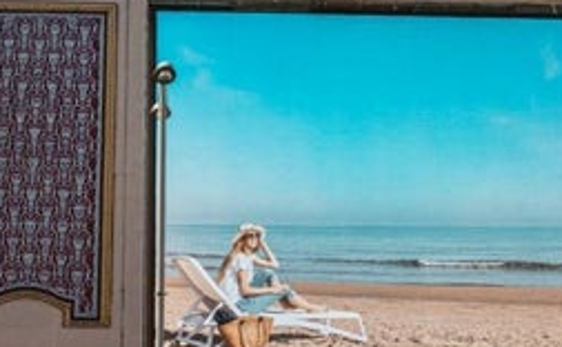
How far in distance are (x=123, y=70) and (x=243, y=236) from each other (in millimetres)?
4607

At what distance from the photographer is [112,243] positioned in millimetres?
22232

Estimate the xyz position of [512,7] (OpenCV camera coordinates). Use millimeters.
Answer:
(5381, -3903, 25765)

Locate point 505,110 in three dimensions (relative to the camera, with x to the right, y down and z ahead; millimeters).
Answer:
(4971, -1441, 24712)

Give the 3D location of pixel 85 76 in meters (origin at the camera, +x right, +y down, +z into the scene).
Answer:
(-4.34, -2.14, 23.46)

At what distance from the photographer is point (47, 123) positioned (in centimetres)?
2297

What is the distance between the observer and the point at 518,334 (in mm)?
22953

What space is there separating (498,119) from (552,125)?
1235 millimetres

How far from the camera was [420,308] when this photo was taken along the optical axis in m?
22.8

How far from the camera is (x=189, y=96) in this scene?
77.9 feet

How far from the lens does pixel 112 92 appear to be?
76.6 feet

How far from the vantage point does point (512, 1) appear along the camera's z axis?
25.8 meters

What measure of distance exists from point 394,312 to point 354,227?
1910 millimetres

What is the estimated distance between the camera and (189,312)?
72.0 ft

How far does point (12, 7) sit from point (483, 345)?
12.5 metres

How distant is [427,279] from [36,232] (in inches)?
323

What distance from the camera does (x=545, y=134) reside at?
2473cm

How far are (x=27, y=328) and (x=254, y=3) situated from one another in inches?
353
